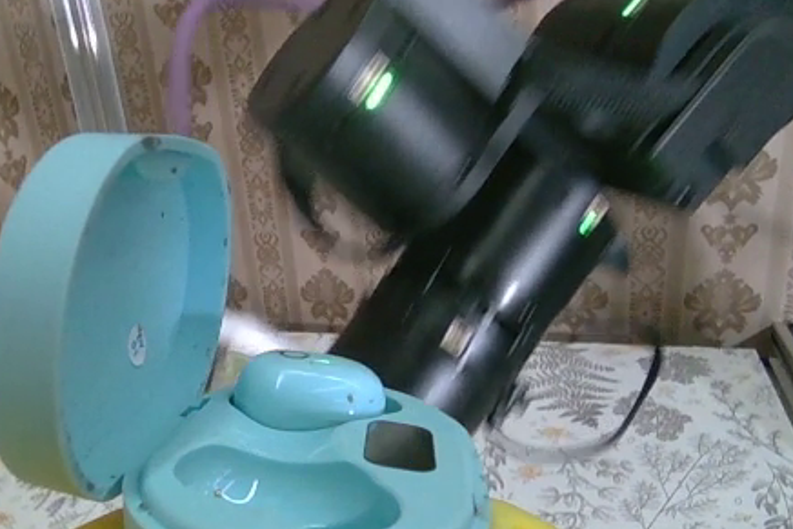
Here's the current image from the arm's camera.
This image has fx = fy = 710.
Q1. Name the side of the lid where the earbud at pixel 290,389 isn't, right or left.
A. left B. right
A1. A

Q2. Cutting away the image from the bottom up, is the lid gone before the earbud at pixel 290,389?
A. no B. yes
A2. A

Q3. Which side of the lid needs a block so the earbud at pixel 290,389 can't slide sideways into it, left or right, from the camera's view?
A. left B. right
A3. B

